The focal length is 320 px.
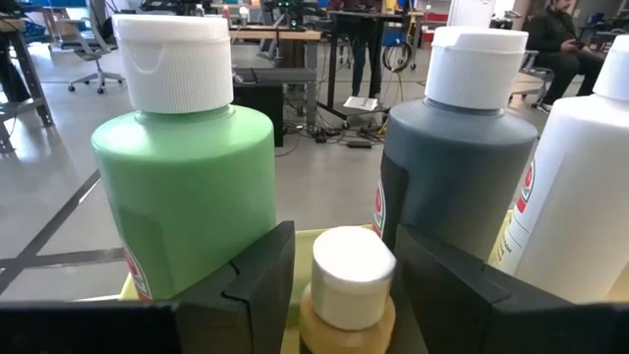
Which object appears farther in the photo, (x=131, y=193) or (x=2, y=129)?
(x=2, y=129)

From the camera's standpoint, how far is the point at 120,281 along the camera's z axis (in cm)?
128.1

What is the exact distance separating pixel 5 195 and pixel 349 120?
8.148ft

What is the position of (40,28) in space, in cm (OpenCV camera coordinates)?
(-339.4, -186.5, 387.1)

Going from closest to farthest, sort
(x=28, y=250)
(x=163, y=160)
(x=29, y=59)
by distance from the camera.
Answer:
(x=163, y=160) → (x=28, y=250) → (x=29, y=59)

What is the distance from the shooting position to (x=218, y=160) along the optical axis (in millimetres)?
80

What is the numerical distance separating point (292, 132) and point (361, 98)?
35.91 inches

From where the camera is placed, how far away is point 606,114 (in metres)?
0.121

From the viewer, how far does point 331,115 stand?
3096 millimetres

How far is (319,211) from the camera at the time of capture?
5.846 ft

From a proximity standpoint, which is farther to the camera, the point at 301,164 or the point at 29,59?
the point at 29,59

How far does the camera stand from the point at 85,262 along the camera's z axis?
53.70 inches

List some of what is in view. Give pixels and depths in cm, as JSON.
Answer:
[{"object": "small brown bottle", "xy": [346, 289], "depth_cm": 8.7}]

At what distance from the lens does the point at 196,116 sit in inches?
3.28

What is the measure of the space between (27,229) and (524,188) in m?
2.061

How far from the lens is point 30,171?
2021 millimetres

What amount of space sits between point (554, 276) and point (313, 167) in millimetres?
2109

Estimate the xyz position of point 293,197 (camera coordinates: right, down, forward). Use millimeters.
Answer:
(-143, 102, 1908)
